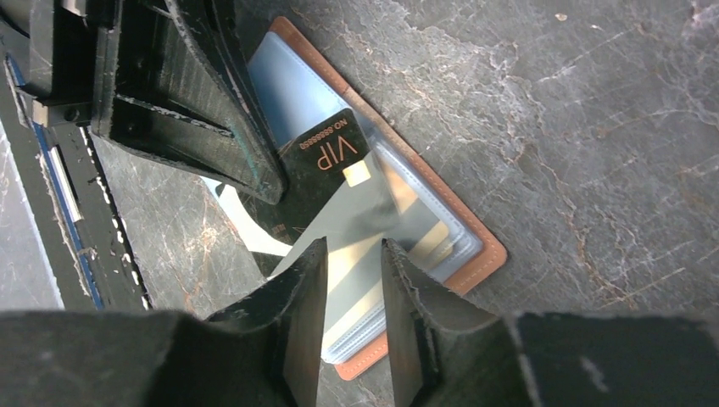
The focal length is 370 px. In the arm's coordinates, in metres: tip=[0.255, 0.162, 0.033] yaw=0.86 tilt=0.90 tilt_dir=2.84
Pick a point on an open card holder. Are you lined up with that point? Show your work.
Open card holder: pixel (479, 254)
Going straight down, the gripper lands at: (368, 240)
Gap right in the image: about 0.046 m
Gap up in the image: about -0.004 m
Image right, in the arm's axes = (cos(yaw), sin(yaw)) = (cos(0.86), sin(0.86)) = (0.652, 0.758)
Image up, in the arm's axes = (-sin(yaw), cos(yaw)) = (-0.758, 0.652)
Move = gap right * image right + gap up * image up = 0.046 * (0.652, 0.758) + (-0.004) * (-0.758, 0.652) = (0.033, 0.032) m
Target = tip + move = (0.255, 0.162) + (0.033, 0.032) = (0.288, 0.194) m
Distance to move = sqrt(0.033^2 + 0.032^2) = 0.046 m
Lined up (within 0.02 m)? 0.046 >= 0.02, so no
